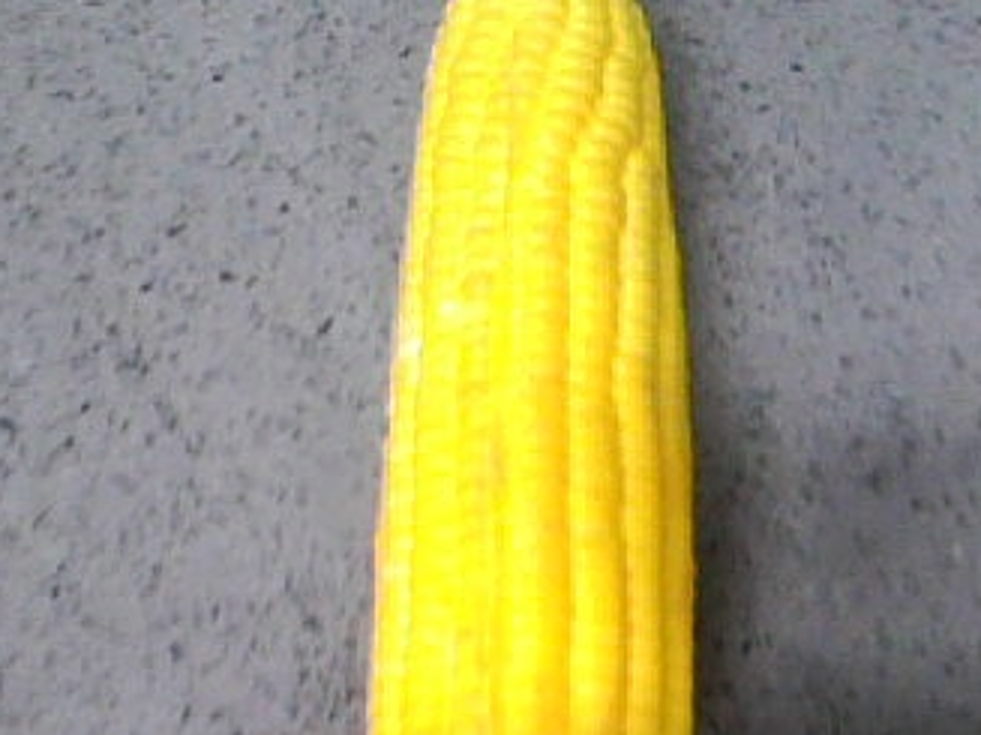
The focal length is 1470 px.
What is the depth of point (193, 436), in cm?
27.9
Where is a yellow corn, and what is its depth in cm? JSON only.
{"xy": [535, 523], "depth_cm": 22.3}
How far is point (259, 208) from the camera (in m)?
0.29
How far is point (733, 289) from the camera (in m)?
0.28
